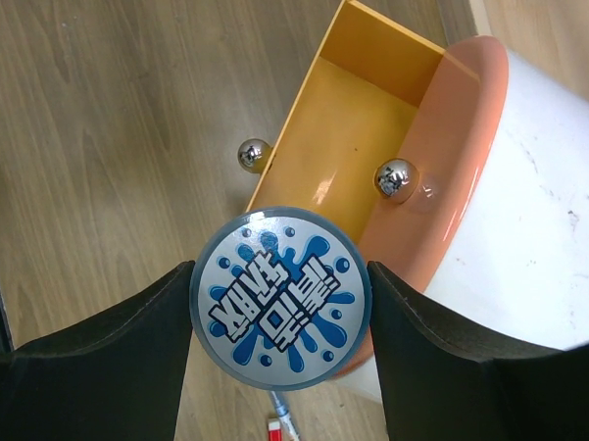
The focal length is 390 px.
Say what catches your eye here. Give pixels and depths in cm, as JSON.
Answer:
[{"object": "blue-white round tape roll", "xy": [280, 296], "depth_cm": 13.1}, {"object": "open yellow drawer", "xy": [344, 140], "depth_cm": 30.7}]

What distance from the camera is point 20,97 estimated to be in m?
0.364

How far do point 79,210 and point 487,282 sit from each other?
356mm

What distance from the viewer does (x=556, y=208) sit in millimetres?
161

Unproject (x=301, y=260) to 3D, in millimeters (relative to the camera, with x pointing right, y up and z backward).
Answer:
(2, -13, -131)

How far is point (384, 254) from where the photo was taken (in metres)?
0.186

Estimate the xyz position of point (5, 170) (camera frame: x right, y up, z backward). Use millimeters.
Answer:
(-271, 47, -359)

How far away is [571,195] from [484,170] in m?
0.043

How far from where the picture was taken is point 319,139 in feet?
0.998

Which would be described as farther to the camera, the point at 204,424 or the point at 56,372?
the point at 204,424

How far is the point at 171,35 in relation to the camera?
1.276 feet

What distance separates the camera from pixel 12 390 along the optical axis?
5.1 centimetres

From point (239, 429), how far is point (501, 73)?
1.225 feet

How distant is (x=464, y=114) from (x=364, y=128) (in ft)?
0.432

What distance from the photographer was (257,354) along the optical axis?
13.0 cm

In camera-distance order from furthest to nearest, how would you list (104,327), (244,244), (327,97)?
1. (327,97)
2. (244,244)
3. (104,327)

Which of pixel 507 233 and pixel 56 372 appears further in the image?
pixel 507 233

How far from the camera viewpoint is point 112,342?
3.04 inches
